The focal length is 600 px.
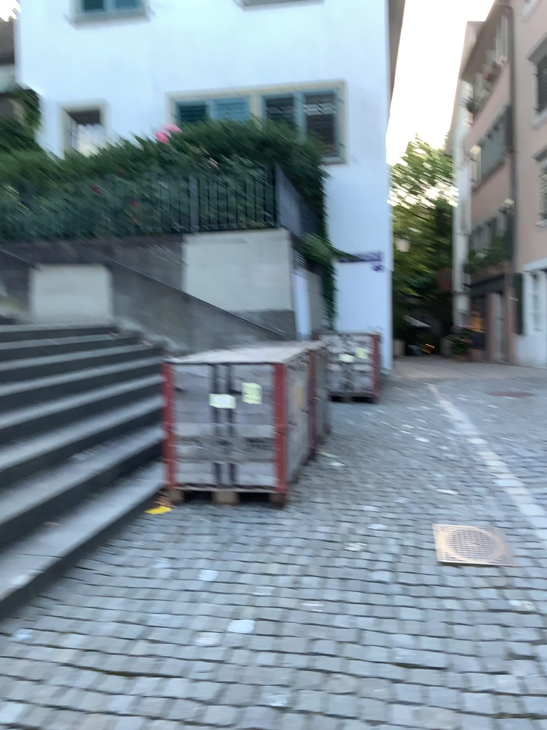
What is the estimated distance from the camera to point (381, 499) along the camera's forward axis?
12.9 ft

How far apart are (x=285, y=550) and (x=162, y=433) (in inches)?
48.6

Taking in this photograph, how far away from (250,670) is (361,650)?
43 centimetres

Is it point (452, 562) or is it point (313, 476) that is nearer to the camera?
point (452, 562)

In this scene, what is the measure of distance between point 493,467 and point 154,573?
9.05 feet

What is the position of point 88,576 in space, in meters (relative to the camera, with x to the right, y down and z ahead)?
(-0.87, 1.03, 2.86)

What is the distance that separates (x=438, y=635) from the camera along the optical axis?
235cm

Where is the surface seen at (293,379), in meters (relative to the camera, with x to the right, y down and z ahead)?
(0.14, 0.15, 4.06)

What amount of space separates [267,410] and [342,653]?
177 cm

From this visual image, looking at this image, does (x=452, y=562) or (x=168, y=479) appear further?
(x=168, y=479)

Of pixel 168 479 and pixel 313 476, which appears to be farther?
pixel 313 476

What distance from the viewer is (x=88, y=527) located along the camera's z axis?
128 inches

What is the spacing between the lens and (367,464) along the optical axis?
469 cm

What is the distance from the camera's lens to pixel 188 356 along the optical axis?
399cm

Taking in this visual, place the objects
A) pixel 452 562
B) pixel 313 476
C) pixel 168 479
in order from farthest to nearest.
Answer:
1. pixel 313 476
2. pixel 168 479
3. pixel 452 562

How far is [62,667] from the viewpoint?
2.15m

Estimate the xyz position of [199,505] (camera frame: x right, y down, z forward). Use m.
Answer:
(-0.47, 0.95, 3.89)

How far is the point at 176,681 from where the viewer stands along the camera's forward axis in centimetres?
206

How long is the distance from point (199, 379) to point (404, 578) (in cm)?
176

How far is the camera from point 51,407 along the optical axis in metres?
4.64

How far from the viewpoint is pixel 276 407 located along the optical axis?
380 cm

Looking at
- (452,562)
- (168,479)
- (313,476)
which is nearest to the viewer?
(452,562)

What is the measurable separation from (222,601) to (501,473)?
259cm
